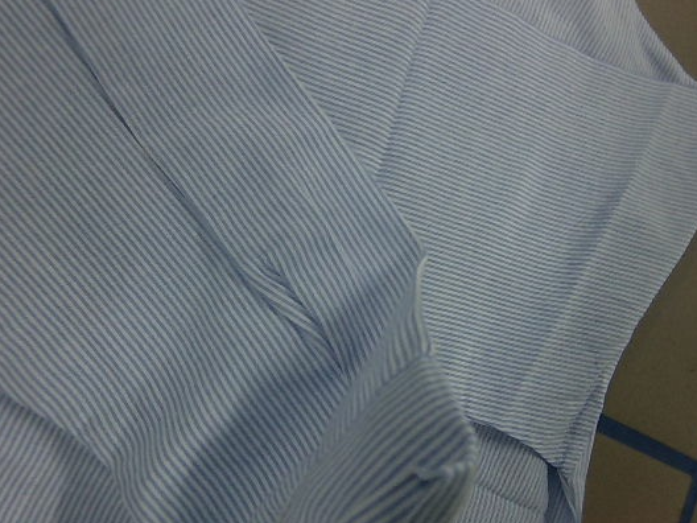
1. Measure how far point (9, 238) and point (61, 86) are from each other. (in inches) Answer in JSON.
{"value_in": 2.3}
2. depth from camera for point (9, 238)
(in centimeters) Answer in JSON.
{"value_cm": 21.5}
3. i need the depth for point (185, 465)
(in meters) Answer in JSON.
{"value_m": 0.232}
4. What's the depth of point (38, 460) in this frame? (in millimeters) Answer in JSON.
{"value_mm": 221}
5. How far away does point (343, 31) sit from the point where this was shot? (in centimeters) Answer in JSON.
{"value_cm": 26.6}
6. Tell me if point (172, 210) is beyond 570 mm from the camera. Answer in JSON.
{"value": false}
